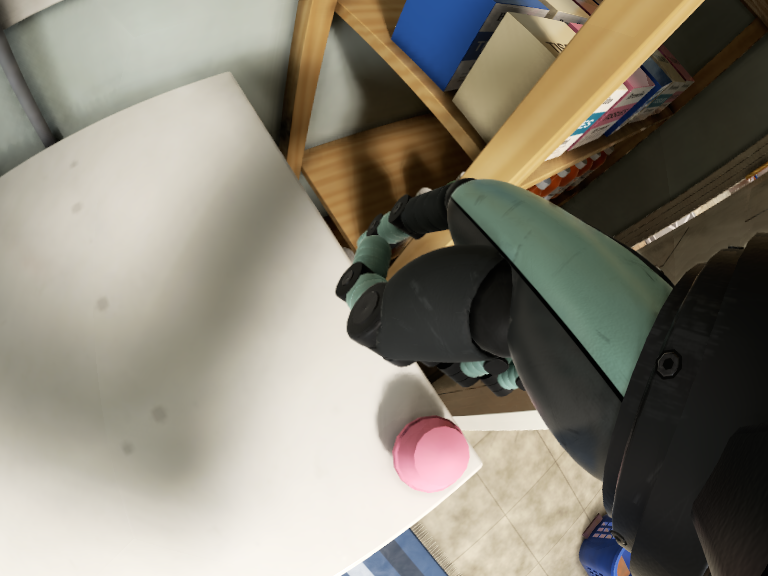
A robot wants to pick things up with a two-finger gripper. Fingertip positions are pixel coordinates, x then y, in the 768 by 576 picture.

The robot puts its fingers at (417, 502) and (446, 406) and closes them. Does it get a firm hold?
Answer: Yes

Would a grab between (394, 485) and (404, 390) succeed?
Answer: No

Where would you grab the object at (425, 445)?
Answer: [[414, 503], [436, 402]]

